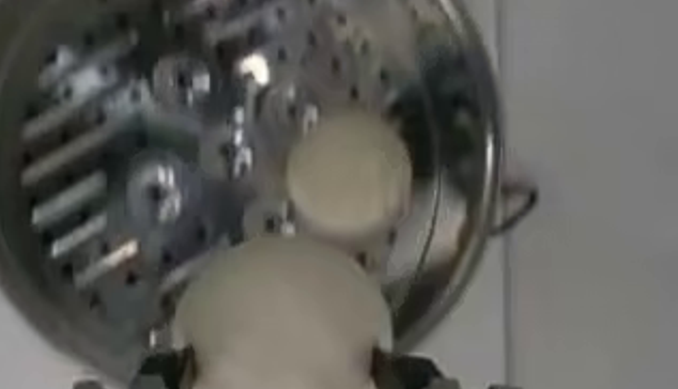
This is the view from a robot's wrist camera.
**Which one is less deep in the scene, the held baozi at (285, 323) or the point at (178, 377)?**
point at (178, 377)

**Please tell me the depth of the point at (315, 5) as seen from the camera. (in cm)**
47.0

**How much is the distance from the held baozi at (285, 323) to the point at (315, 5) in cm?**
29.0

